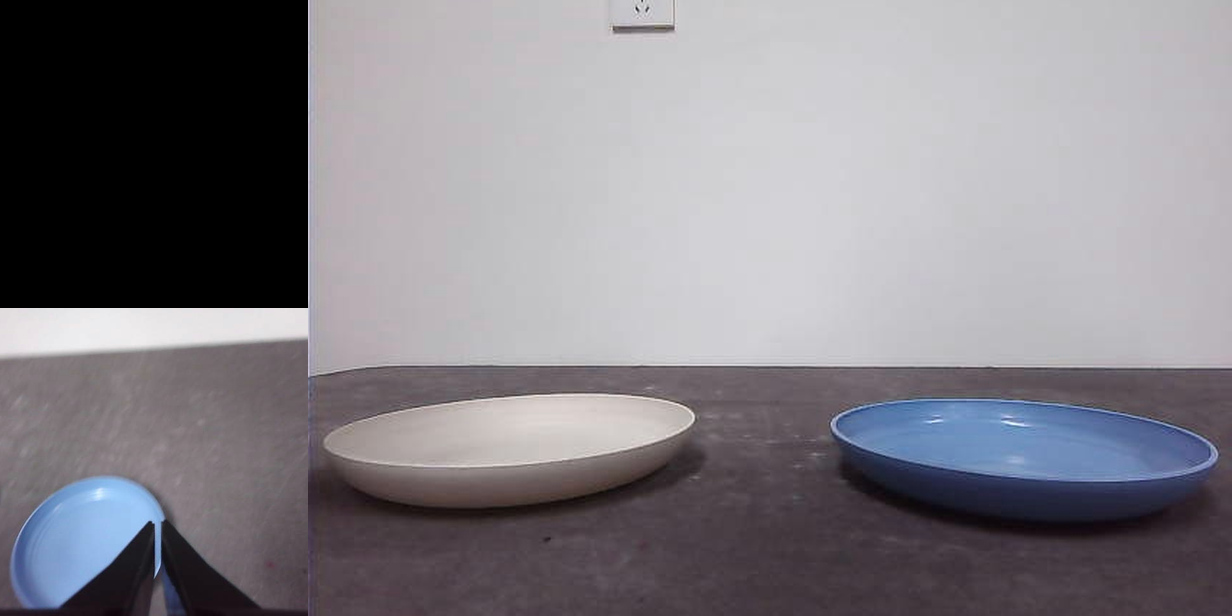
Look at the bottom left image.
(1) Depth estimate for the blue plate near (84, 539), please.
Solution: around 39.2 cm
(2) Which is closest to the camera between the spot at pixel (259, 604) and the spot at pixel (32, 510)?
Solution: the spot at pixel (259, 604)
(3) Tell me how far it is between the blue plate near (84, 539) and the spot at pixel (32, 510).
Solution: around 11.1 cm
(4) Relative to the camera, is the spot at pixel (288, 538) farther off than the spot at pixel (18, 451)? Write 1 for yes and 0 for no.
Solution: 0
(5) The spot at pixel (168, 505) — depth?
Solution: around 41.5 cm
